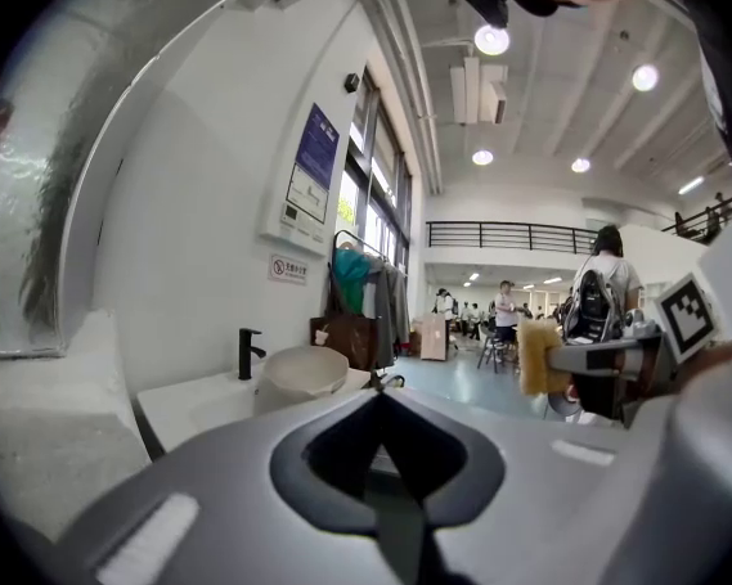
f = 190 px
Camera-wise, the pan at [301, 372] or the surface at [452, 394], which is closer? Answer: Should be the pan at [301, 372].
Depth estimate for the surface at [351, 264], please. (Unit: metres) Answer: Close to 1.250 metres.
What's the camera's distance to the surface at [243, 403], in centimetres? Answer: Depth: 53.0 centimetres.
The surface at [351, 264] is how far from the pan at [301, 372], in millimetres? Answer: It comes to 741 millimetres.
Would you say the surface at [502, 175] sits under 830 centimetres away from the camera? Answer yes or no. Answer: yes
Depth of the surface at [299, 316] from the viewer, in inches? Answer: The depth is 39.2 inches.
